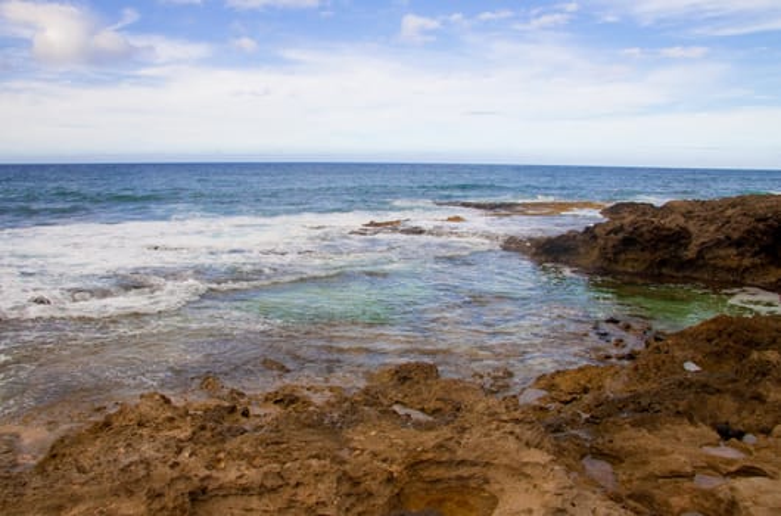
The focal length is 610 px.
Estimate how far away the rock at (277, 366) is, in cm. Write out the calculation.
Edges: (260, 361), (290, 370)
True size ≈ 40.0 cm
Size in the image = √((290 − 260)² + (370 − 361)²) = 31 px
Depth = focal length × true size ÷ size in the image = 610 × 40.0 ÷ 31 = 787.1 cm
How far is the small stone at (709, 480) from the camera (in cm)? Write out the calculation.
Edges: (693, 478), (725, 482)
True size ≈ 24.0 cm
Size in the image = √((725 − 693)² + (482 − 478)²) = 32 px
Depth = focal length × true size ÷ size in the image = 610 × 24.0 ÷ 32 = 457.5 cm
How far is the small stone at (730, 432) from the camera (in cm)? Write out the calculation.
Edges: (715, 426), (742, 439)
True size ≈ 25.7 cm
Size in the image = √((742 − 715)² + (439 − 426)²) = 30 px
Depth = focal length × true size ÷ size in the image = 610 × 25.7 ÷ 30 = 522.6 cm
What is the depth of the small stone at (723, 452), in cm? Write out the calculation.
Edges: (702, 447), (745, 456)
True size ≈ 35.3 cm
Size in the image = √((745 − 702)² + (456 − 447)²) = 44 px
Depth = focal length × true size ÷ size in the image = 610 × 35.3 ÷ 44 = 489.4 cm
